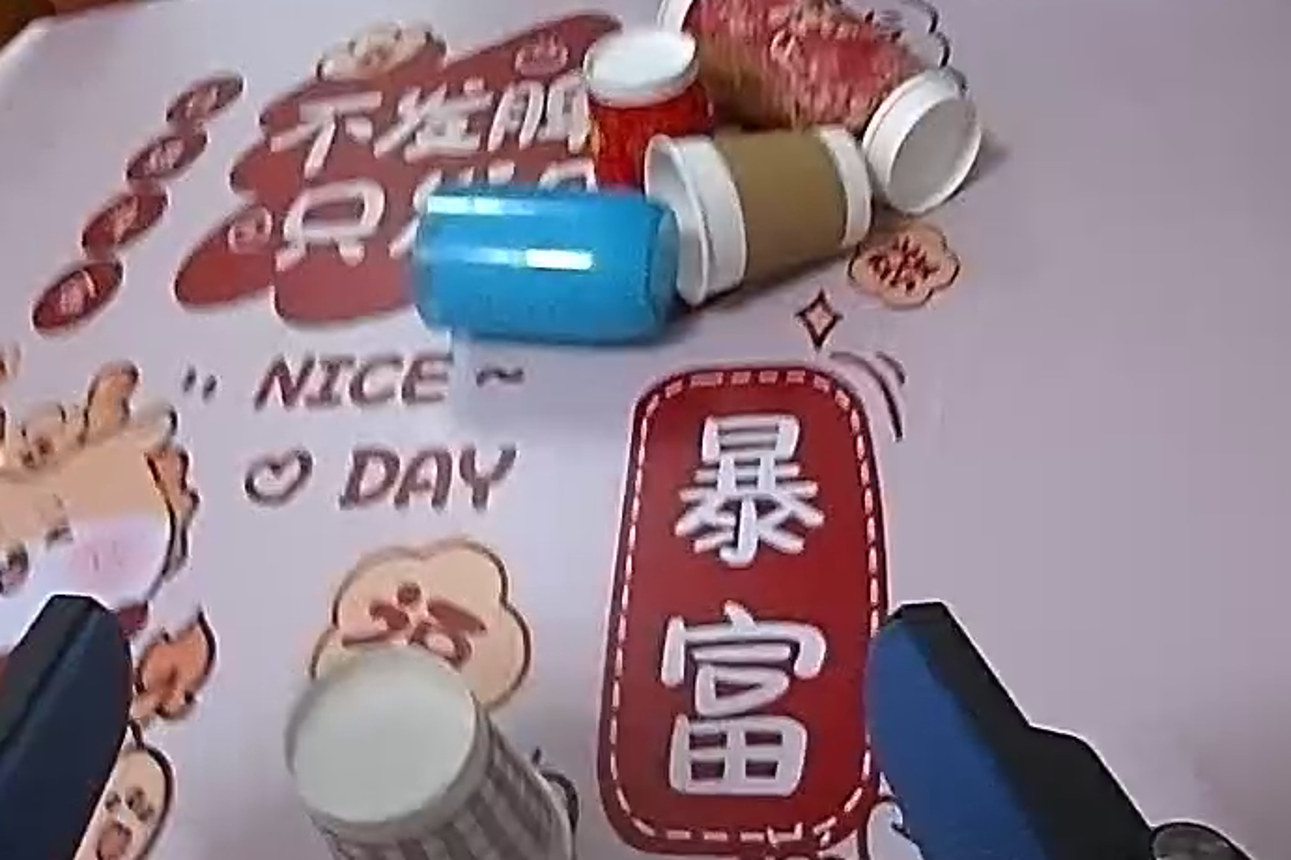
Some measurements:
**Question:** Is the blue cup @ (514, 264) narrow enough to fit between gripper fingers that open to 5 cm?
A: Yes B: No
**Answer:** B

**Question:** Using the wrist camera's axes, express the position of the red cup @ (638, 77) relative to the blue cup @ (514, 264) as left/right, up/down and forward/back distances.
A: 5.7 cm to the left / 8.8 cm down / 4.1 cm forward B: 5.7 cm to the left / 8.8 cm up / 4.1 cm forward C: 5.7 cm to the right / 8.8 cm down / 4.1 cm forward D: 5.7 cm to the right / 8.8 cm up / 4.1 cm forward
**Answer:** D

